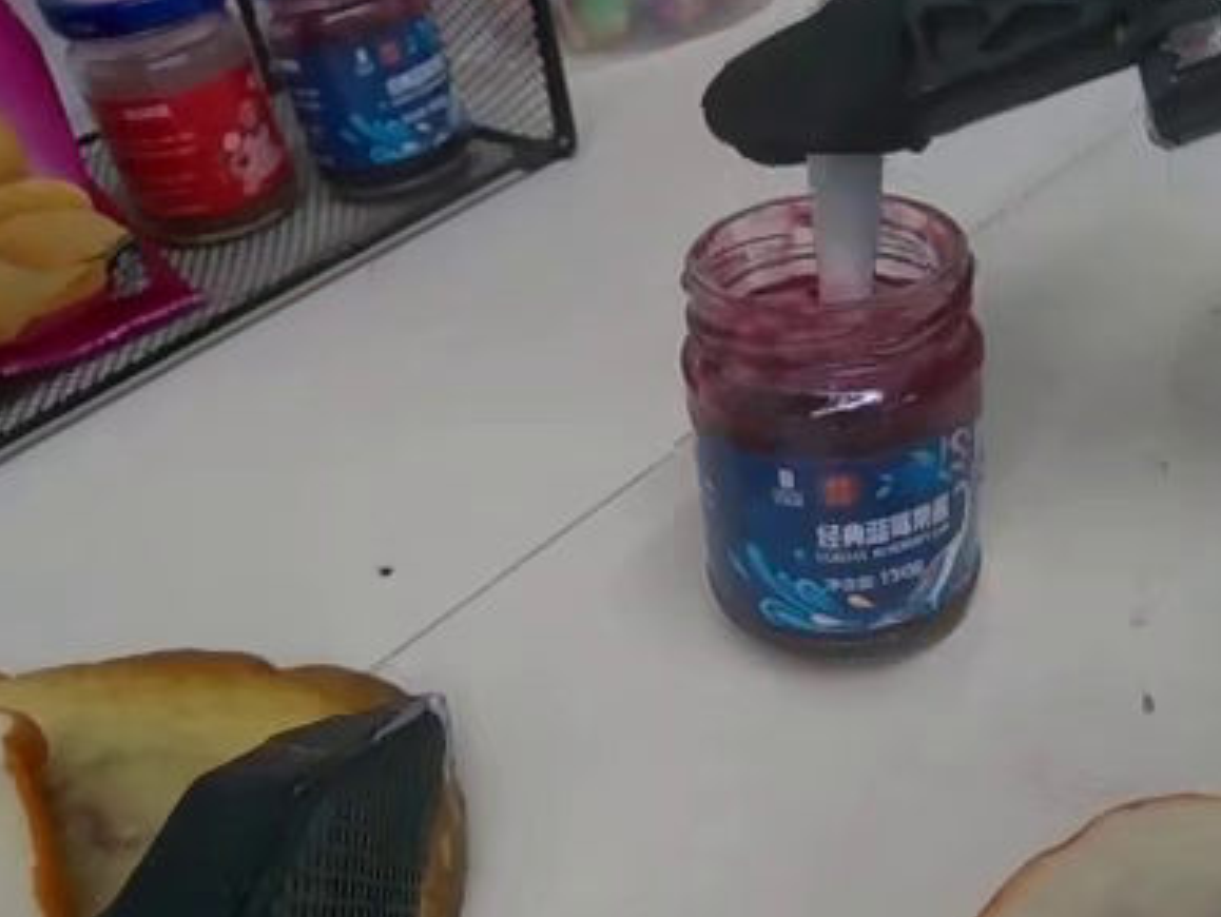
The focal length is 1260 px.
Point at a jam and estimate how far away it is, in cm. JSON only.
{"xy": [833, 463], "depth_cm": 22.5}
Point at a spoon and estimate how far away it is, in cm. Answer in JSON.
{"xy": [839, 229], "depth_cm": 22.9}
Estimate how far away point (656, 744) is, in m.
0.251
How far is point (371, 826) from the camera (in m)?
0.085
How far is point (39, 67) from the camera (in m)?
0.334
